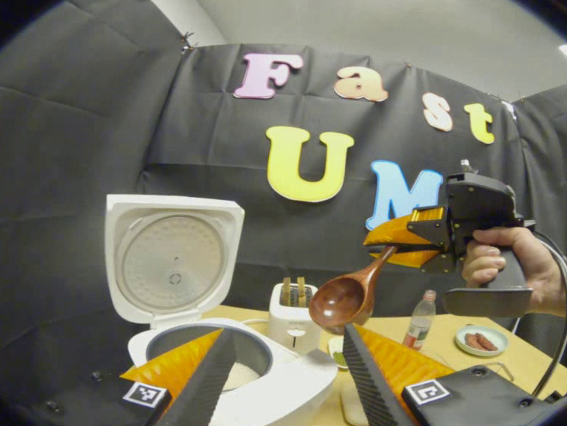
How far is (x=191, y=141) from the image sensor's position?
0.973 meters

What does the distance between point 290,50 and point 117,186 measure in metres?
1.088

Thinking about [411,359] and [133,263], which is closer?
[411,359]

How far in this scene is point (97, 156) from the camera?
0.682 metres

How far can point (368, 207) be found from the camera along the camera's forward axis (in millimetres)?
967

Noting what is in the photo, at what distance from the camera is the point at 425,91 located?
941 mm

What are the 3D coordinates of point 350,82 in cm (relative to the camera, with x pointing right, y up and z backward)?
(31.3, 71.0, -97.2)

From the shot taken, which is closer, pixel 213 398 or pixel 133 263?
pixel 213 398

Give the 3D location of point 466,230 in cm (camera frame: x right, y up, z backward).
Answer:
(19.3, -1.7, -20.3)

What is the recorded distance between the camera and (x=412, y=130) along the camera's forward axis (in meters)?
0.952

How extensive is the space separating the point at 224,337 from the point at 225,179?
2.960ft

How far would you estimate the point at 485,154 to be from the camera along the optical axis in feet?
3.007

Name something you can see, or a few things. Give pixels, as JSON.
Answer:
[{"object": "open rice cooker", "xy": [253, 398]}, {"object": "wooden spoon", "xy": [346, 296]}]

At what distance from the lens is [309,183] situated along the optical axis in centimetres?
96.4

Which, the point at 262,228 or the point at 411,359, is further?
the point at 262,228

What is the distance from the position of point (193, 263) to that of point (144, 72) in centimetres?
101.8

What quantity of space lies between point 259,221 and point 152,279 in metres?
0.624

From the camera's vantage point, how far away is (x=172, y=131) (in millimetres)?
972
